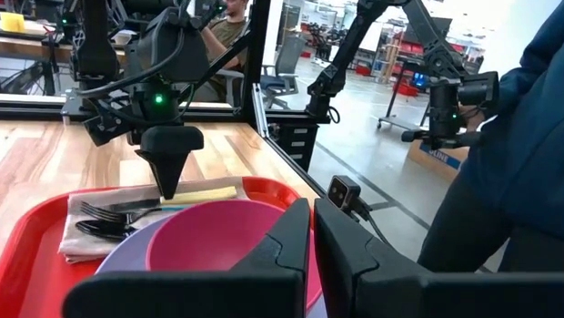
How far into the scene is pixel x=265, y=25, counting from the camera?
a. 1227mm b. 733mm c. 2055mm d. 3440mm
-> b.
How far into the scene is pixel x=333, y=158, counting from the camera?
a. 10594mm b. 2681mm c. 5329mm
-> b.
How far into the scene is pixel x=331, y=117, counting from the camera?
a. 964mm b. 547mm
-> a.
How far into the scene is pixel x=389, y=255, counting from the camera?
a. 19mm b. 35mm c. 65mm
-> c.
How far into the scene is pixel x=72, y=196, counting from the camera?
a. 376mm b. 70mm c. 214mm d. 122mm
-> a.
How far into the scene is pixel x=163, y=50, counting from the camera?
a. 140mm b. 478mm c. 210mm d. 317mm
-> d.
